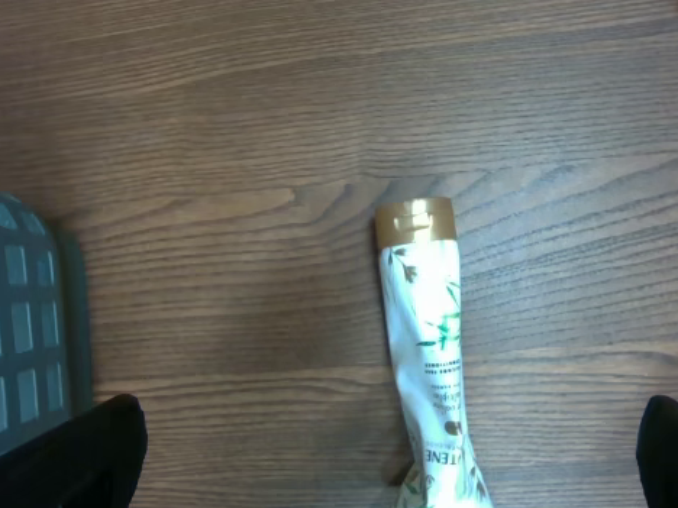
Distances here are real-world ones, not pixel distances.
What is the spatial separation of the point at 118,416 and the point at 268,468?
253 millimetres

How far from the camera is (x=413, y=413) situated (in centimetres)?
26.8

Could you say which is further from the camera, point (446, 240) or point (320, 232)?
point (320, 232)

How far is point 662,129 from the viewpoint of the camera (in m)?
0.29

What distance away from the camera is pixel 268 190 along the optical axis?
33.0 centimetres

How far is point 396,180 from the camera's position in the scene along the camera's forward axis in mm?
316

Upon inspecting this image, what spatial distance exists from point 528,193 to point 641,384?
0.14 meters

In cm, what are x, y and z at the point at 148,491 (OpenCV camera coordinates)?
(-12.8, 16.1, 32.9)

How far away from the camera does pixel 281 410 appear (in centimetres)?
31.8

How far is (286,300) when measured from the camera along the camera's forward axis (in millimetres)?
323

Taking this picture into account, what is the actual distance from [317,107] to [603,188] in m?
0.20

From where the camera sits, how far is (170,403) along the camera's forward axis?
0.33 m

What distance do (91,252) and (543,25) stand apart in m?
0.35

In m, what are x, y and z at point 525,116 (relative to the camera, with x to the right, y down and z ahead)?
(0.125, -0.092, 0.305)

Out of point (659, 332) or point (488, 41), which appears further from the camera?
point (488, 41)

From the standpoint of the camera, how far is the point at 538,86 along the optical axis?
30.5cm

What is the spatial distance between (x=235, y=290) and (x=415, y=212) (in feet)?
0.45

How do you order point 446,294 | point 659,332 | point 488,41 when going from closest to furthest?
point 446,294
point 659,332
point 488,41

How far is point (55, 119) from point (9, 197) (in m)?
0.09

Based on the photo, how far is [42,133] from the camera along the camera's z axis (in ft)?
1.19

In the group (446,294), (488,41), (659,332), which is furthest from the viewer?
(488,41)

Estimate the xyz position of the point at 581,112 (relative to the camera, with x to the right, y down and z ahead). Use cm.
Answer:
(16.2, -9.5, 29.9)
